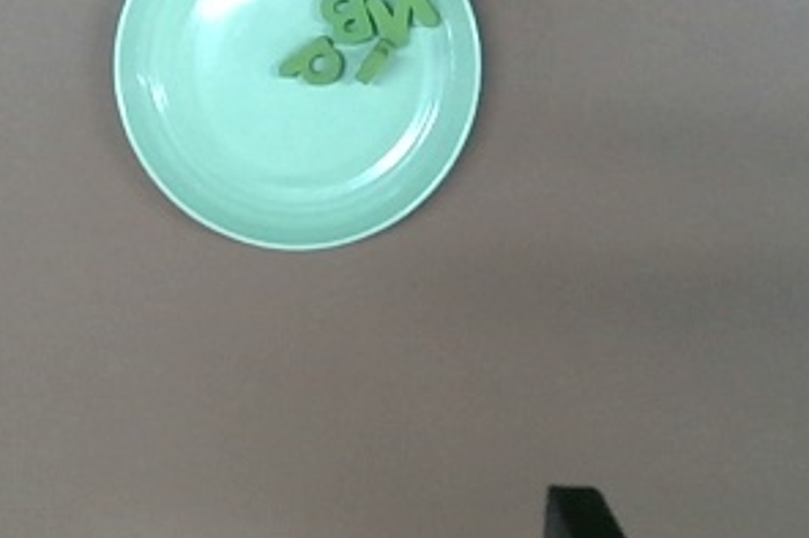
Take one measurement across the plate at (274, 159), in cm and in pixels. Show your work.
True size ≈ 19.8 cm
Edge pixels: (116, 66), (479, 66)
Size in the image = 479 - 116 = 363 px
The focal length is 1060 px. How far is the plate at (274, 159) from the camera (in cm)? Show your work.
Distance = focal length · true size / size in the image = 1060 · 19.8 / 363 = 57.8 cm
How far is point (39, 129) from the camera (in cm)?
61.2
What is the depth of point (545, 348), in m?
0.616
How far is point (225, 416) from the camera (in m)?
0.629
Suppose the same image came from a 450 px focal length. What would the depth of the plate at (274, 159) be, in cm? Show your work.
Distance = focal length · true size / size in the image = 450 · 19.8 / 363 = 24.5 cm
